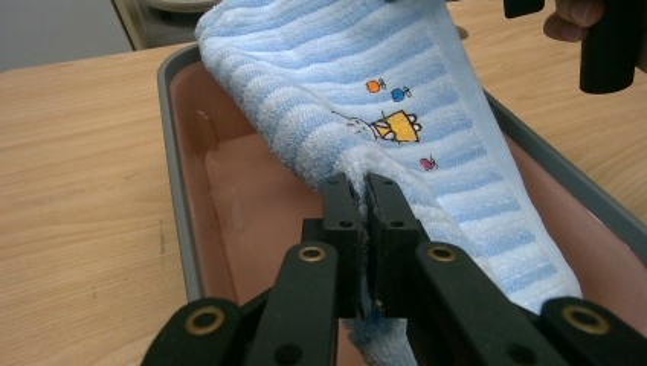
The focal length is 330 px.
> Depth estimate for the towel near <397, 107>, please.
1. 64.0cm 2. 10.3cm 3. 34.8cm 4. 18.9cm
4
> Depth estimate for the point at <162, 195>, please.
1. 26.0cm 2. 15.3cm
1
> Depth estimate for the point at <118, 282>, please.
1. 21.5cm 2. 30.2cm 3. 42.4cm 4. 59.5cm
1
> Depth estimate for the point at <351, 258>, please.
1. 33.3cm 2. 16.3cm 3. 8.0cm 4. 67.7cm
3
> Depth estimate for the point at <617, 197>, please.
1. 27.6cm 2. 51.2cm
1
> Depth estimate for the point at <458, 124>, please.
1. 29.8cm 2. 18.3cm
2
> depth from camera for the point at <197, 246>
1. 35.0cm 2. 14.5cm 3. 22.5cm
2
